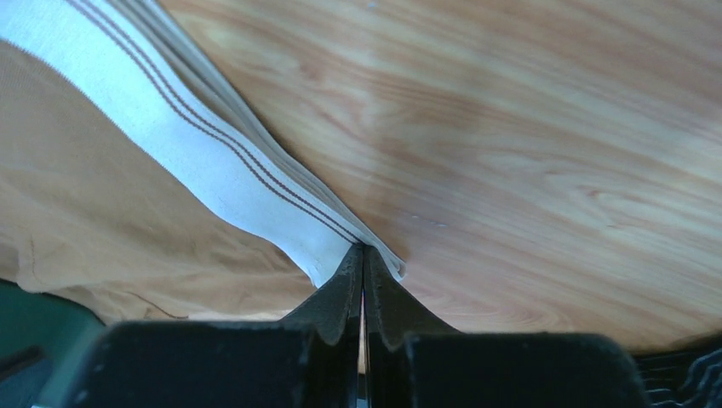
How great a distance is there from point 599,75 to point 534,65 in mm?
14

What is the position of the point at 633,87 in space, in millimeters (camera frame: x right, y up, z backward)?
(59, 27, -81)

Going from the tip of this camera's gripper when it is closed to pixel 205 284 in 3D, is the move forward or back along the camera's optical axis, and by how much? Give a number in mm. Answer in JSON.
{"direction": "forward", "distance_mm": 43}

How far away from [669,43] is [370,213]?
0.314ft

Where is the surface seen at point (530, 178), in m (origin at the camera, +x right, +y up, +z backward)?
(0.048, 0.009, -0.108)

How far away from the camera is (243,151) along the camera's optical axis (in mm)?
125

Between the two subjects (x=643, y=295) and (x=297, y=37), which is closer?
(x=297, y=37)

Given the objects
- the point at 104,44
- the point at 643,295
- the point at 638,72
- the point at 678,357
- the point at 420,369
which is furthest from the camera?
the point at 678,357

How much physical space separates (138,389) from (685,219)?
13.8 cm

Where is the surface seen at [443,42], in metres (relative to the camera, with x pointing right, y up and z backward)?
(0.017, 0.037, -0.082)

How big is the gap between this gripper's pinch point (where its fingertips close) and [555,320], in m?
0.10

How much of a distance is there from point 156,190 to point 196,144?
4.2 cm

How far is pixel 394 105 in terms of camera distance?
3.88 inches

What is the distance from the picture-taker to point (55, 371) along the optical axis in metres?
0.24

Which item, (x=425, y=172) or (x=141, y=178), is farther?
(x=141, y=178)

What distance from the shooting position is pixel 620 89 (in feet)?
0.27

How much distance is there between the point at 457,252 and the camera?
14.8cm

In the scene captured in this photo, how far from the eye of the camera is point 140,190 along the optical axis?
15.6 cm

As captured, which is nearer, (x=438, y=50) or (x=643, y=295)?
(x=438, y=50)

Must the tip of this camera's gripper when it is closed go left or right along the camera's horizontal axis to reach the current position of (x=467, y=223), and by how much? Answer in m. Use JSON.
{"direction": "right", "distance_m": 0.037}

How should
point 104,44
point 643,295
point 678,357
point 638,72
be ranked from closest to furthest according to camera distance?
point 638,72 < point 104,44 < point 643,295 < point 678,357

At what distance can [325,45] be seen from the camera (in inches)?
3.51

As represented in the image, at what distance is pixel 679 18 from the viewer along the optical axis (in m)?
0.07

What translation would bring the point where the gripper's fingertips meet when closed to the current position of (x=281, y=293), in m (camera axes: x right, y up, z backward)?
(-0.042, -0.026, -0.037)

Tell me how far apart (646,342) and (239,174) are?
0.20 meters

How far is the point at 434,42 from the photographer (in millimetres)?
83

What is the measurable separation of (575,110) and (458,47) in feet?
0.11
